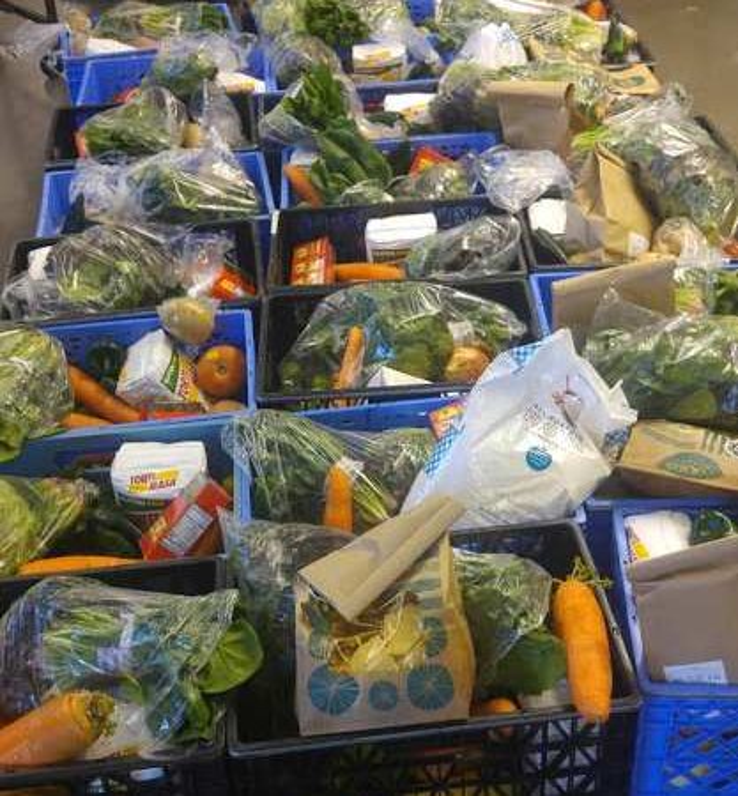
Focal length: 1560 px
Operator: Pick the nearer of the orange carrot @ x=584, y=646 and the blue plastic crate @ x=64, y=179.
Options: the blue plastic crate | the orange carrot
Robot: the orange carrot
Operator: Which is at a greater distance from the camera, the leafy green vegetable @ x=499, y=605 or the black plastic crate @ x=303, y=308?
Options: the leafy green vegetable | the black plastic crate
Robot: the black plastic crate
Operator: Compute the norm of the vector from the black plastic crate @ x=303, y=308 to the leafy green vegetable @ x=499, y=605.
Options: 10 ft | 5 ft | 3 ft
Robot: 3 ft
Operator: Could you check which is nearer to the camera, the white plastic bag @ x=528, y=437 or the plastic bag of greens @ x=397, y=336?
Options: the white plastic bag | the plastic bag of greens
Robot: the white plastic bag
